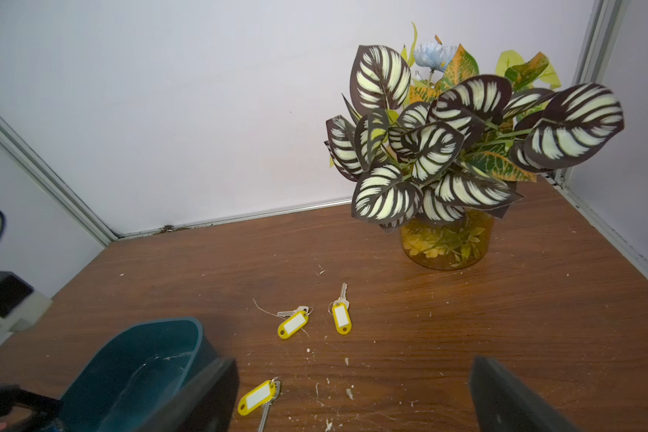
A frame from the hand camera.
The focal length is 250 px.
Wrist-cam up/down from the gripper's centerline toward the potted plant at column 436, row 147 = Up
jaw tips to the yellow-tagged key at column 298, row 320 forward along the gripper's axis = 22.9 cm
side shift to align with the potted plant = Right 6.8 cm
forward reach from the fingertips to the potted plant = 15.1 cm
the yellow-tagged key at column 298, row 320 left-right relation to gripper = Left
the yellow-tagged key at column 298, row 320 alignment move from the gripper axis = Left 7.8 cm and down 20.5 cm
